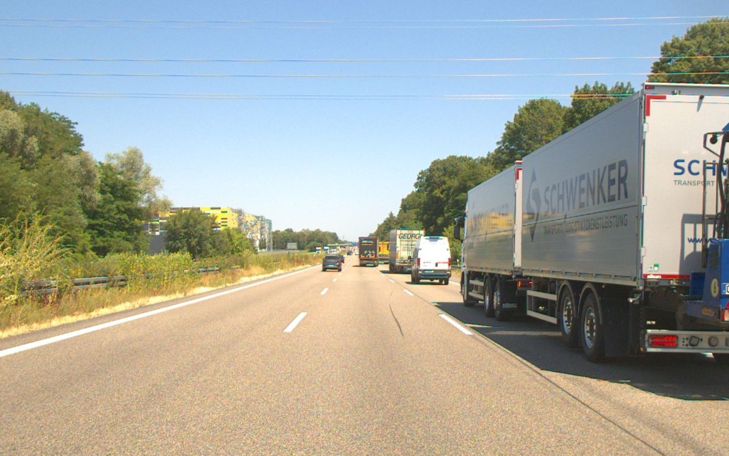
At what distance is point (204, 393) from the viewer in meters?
9.58

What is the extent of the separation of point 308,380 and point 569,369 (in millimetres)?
3808

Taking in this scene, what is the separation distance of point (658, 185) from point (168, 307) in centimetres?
1734

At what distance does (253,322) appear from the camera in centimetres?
1944

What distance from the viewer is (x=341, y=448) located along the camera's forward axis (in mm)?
6737

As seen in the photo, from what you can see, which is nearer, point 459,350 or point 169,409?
point 169,409

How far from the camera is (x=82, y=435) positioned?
23.9ft

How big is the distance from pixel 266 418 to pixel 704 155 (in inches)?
220

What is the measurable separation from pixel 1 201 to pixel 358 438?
76338mm

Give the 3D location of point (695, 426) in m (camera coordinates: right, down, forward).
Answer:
(3.08, 1.76, 7.84)

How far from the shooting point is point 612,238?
11700mm

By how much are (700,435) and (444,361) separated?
18.1ft

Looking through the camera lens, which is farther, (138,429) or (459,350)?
(459,350)

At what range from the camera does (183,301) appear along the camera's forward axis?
92.3ft

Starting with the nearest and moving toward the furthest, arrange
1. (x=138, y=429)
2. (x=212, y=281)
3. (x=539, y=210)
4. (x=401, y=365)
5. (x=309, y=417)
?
(x=138, y=429), (x=309, y=417), (x=401, y=365), (x=539, y=210), (x=212, y=281)

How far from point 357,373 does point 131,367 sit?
10.2 ft

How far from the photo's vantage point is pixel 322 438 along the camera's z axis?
7.18m

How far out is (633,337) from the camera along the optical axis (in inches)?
442

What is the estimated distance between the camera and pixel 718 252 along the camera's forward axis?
31.2 feet

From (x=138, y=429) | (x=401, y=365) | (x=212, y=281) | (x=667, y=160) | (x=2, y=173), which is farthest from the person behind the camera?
(x=2, y=173)

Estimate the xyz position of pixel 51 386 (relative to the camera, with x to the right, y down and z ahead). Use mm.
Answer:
(-3632, 1752, 9878)

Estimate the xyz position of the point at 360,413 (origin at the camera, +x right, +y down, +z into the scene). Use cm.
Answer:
(-4, 175, 841)

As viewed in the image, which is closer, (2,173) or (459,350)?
(459,350)
